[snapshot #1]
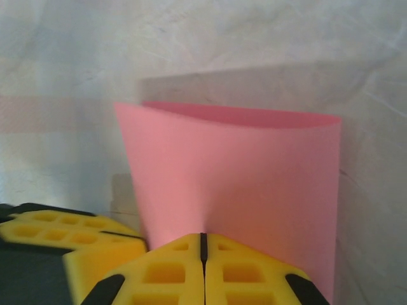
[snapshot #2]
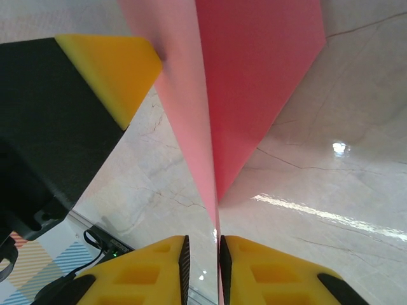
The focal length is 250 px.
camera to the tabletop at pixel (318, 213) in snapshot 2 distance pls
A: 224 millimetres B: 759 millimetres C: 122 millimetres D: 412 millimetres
C
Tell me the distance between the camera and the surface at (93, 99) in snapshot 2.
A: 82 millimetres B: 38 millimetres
A
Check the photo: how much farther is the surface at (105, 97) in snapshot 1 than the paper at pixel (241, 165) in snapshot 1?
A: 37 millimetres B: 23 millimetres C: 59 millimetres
C
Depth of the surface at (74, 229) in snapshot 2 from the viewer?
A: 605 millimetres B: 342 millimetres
A
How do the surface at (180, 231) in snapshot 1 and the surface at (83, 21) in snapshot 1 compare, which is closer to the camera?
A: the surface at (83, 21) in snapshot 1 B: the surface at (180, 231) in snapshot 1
B
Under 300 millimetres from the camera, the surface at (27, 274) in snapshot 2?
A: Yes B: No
B
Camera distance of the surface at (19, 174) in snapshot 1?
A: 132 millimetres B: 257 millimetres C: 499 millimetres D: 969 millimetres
B
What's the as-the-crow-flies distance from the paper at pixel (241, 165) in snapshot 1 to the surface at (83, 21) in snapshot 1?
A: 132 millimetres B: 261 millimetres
A
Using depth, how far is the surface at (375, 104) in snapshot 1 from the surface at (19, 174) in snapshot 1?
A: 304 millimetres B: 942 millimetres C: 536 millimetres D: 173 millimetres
A
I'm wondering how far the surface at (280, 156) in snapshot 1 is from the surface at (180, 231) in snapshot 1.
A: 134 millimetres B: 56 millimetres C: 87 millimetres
B
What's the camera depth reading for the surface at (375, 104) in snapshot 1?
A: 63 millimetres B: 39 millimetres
A
